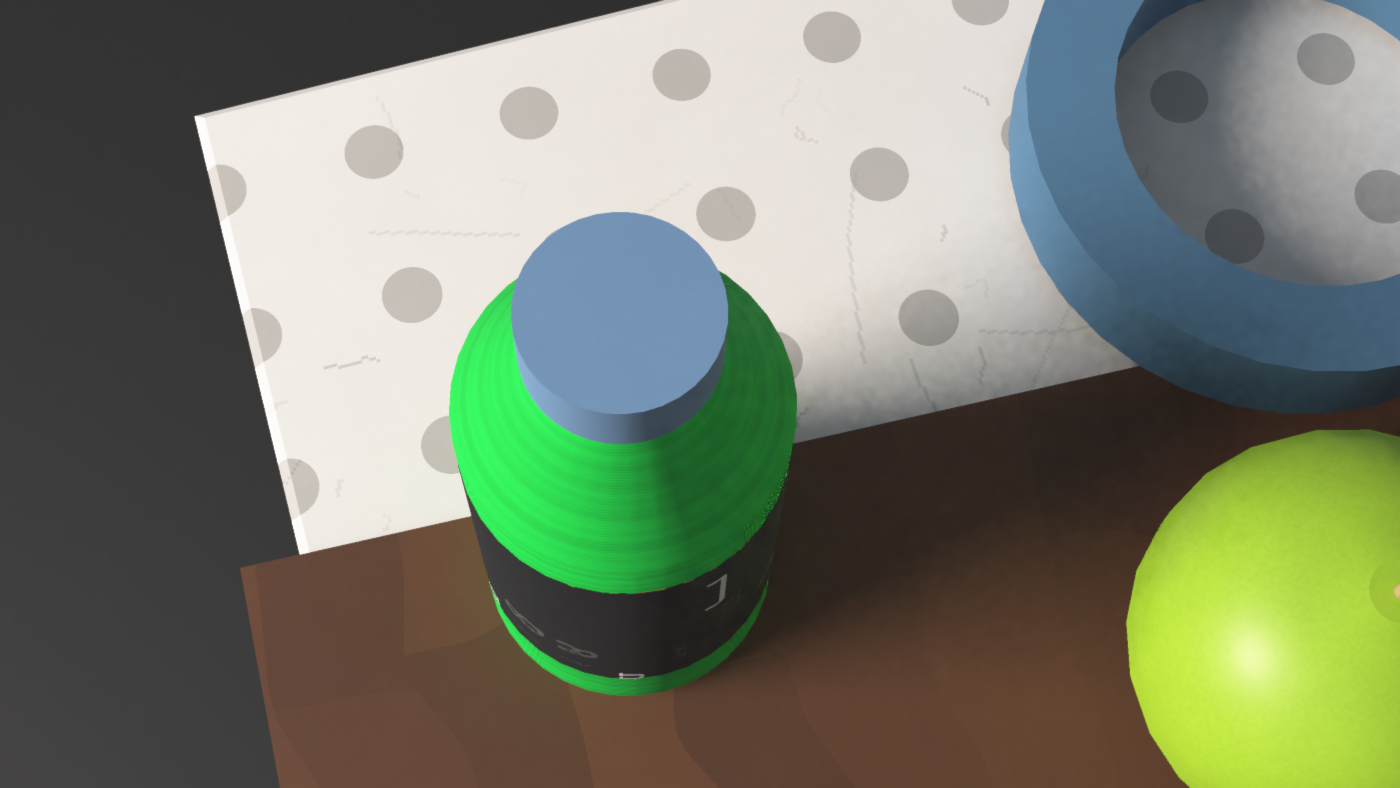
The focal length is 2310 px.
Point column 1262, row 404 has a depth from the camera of forty-five centimetres.
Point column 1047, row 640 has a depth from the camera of forty-three centimetres.
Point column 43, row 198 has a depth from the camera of one hundred twelve centimetres.
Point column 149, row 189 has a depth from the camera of one hundred twelve centimetres.
